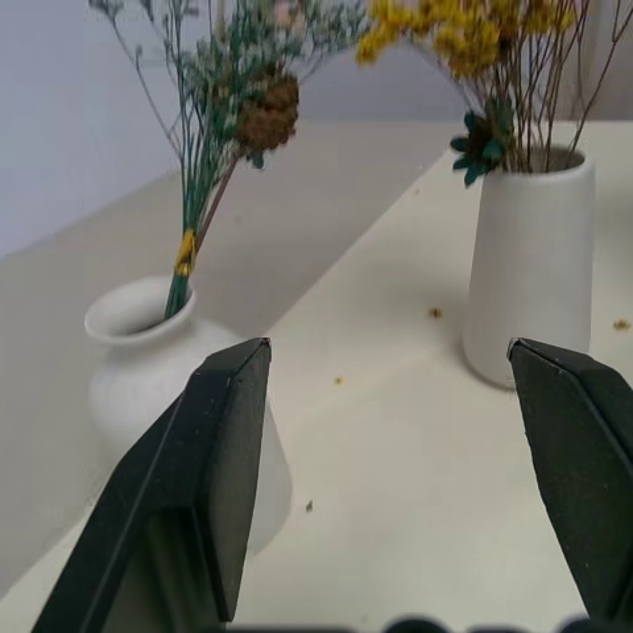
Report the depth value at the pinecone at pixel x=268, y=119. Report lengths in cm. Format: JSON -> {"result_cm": 20.9}
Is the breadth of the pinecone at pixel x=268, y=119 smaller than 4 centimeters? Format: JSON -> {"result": true}
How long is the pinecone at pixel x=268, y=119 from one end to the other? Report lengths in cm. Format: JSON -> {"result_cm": 3.1}
